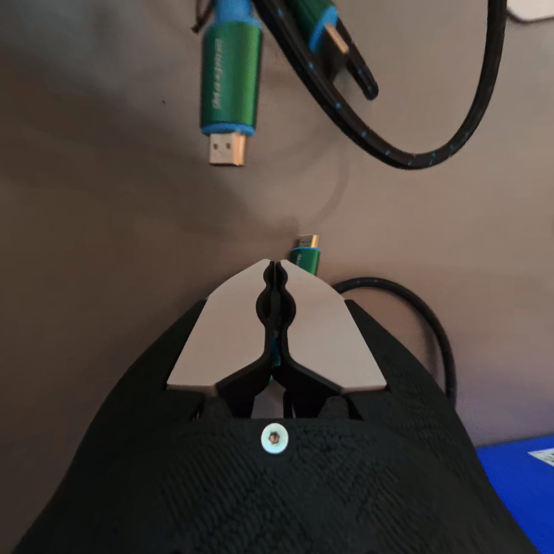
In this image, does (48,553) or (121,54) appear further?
(121,54)

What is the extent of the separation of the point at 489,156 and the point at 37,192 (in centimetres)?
32.2

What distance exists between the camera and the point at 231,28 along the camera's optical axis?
0.207 ft

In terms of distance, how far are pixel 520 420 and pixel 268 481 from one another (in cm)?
26.7

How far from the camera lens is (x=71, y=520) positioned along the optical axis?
4.0 cm

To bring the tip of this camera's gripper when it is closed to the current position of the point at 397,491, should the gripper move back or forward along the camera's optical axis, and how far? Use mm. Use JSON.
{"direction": "back", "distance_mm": 102}

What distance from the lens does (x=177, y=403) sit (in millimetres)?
60

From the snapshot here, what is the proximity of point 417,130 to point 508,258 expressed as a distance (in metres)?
0.133

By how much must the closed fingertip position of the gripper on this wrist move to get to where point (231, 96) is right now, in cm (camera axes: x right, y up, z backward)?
(-1.2, 4.3, 7.8)

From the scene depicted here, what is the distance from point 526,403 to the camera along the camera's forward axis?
0.196 metres

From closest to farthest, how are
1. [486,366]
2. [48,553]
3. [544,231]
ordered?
[48,553] → [486,366] → [544,231]

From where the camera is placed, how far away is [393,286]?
0.543 ft

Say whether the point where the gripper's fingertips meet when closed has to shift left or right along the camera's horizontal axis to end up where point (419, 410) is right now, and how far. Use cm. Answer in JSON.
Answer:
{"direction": "right", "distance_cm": 3.6}

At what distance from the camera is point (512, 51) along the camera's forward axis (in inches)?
8.17

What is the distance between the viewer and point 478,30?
19.9cm

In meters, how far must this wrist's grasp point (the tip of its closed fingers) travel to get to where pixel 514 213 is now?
0.219

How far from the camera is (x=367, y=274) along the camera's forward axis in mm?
167

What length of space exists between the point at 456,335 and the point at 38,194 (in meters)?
0.288

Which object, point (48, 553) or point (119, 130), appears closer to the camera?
point (48, 553)

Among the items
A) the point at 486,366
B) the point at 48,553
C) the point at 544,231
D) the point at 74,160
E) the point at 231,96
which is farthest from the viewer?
the point at 544,231

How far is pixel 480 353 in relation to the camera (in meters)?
0.188

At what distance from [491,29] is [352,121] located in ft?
0.335

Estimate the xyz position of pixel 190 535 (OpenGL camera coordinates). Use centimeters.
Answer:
(-1.4, -4.2, -3.8)

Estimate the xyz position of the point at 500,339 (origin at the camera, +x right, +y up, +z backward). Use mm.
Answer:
(185, -52, -193)

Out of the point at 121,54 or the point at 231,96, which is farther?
the point at 121,54

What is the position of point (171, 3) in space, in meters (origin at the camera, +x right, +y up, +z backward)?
(-0.064, 0.167, -0.142)

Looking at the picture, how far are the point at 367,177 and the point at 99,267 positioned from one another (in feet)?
0.600
